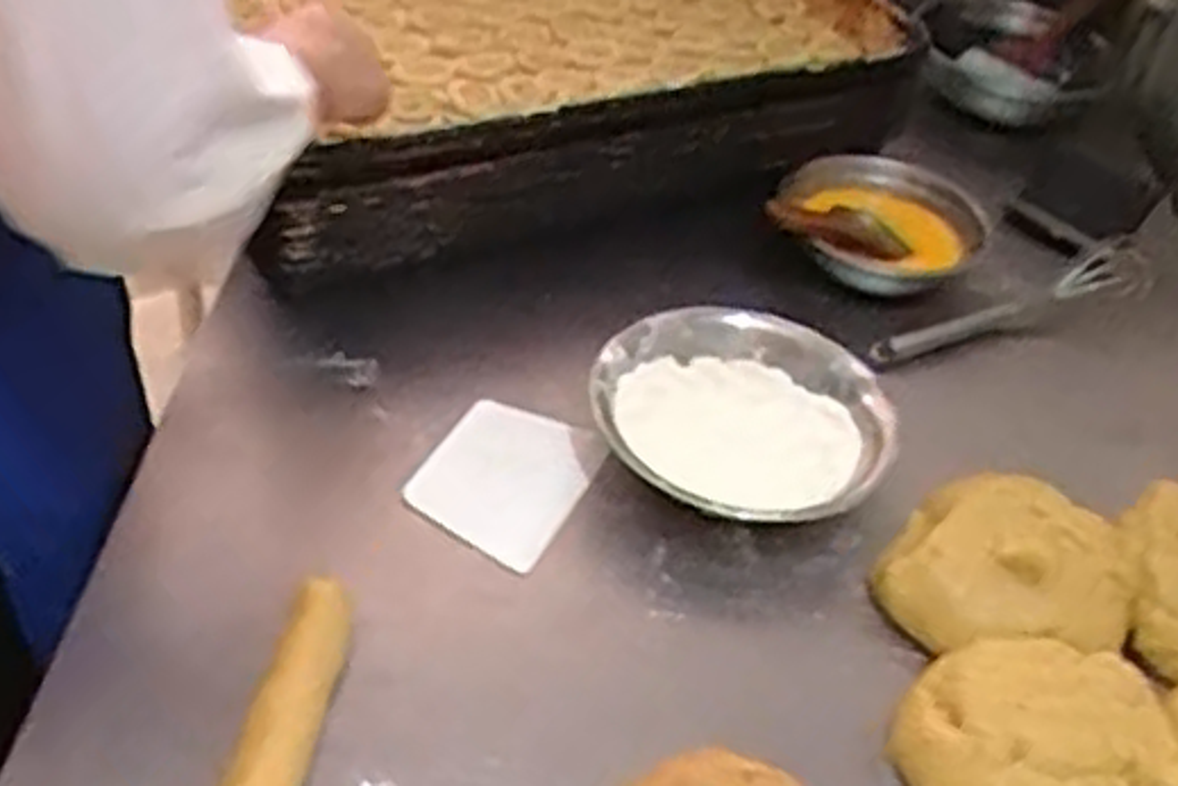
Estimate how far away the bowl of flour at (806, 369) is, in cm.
84.9
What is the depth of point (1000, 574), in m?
0.750
